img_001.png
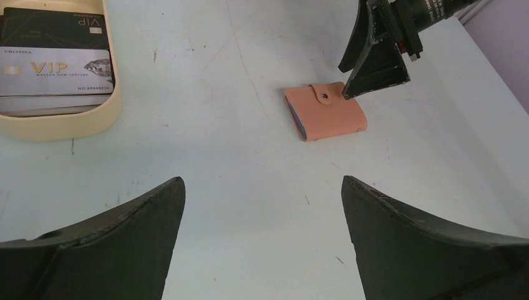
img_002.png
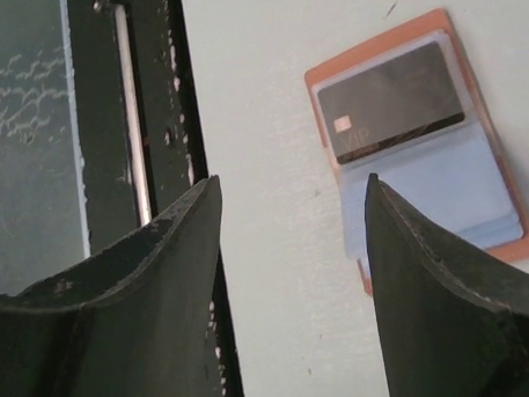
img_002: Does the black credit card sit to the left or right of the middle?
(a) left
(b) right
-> (b)
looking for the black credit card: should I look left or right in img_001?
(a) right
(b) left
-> (b)
